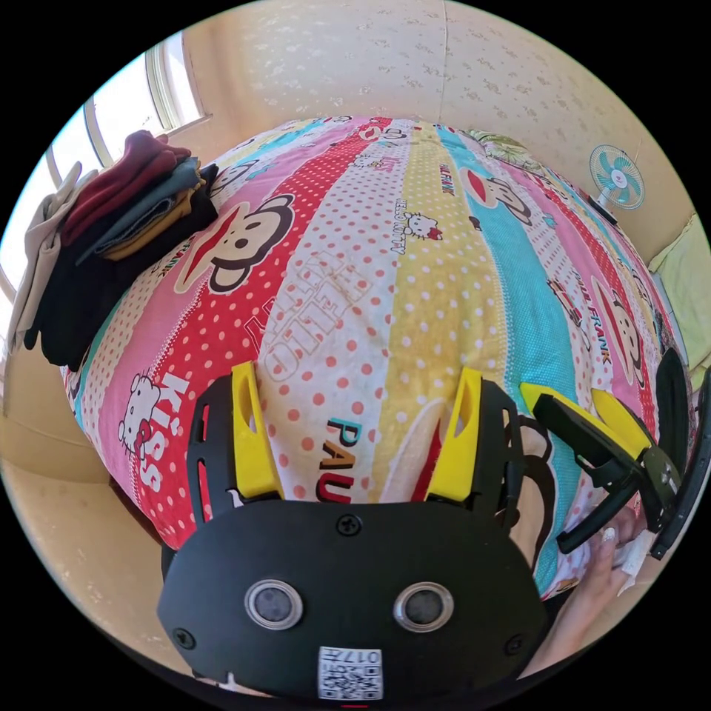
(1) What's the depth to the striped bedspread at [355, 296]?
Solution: 16.9 cm
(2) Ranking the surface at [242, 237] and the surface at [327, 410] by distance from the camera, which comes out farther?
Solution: the surface at [242, 237]
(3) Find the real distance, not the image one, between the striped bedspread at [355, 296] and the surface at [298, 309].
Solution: 5.0 cm
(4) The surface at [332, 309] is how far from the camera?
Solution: 16.5 cm
